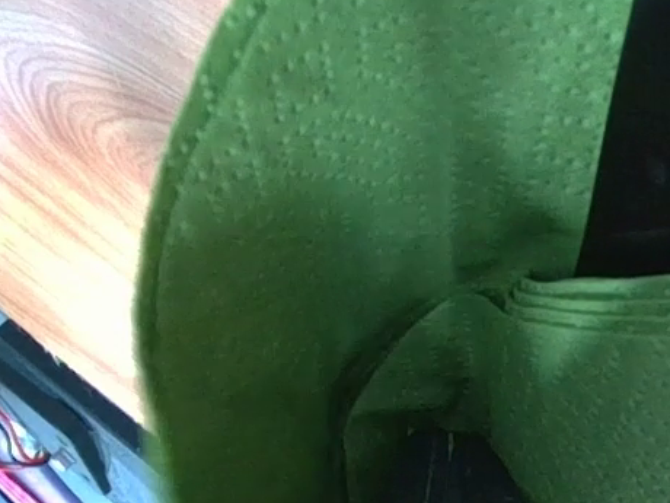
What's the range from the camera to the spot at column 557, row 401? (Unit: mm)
93 millimetres

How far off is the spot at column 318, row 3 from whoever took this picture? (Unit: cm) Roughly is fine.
7 centimetres

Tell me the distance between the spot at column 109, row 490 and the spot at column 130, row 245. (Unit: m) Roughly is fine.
0.26 metres

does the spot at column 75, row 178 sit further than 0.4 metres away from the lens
no

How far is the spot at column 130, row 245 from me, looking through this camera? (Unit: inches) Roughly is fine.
8 inches

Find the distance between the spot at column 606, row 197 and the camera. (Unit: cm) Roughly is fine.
8 centimetres

